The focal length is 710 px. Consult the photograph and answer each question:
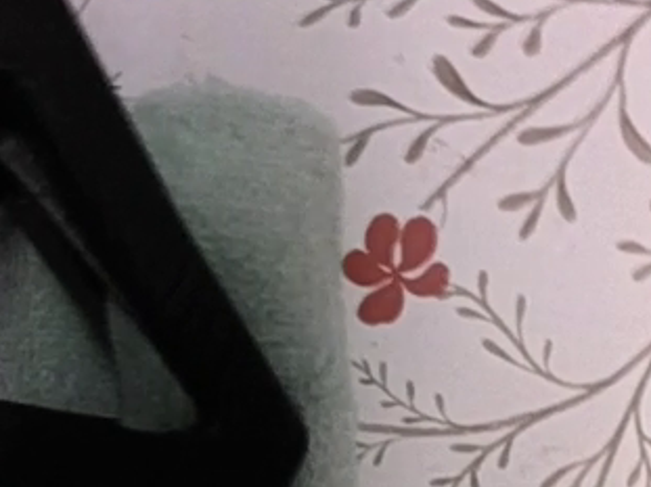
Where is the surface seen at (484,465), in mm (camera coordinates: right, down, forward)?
(26, 35, 110)

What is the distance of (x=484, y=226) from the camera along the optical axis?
118 millimetres

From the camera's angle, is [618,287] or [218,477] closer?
[218,477]

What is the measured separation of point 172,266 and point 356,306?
4.4 cm

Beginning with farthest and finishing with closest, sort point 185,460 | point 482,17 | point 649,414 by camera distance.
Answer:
1. point 482,17
2. point 649,414
3. point 185,460

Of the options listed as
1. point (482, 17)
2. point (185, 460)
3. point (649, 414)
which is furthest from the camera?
point (482, 17)

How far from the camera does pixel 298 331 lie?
11.3 centimetres

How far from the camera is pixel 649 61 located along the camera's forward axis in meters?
0.118

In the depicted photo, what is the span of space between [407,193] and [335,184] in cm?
1.3

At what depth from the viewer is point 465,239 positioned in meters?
0.119

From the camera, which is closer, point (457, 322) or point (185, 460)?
point (185, 460)

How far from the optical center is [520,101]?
12.2 cm

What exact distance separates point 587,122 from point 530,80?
12mm

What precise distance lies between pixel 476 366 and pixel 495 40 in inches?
2.29

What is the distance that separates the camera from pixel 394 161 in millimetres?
125

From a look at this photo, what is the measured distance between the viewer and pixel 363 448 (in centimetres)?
11.5

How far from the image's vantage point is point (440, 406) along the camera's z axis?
0.113 meters

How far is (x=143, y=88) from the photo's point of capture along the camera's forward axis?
0.140 metres

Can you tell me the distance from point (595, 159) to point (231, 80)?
0.069 m

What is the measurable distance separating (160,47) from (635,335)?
106 mm

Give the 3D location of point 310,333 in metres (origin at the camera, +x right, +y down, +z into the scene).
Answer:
(-0.002, 0.014, 0.114)

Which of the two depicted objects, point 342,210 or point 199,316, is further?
point 342,210

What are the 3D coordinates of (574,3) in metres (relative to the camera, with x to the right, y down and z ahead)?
(0.047, -0.044, 0.123)
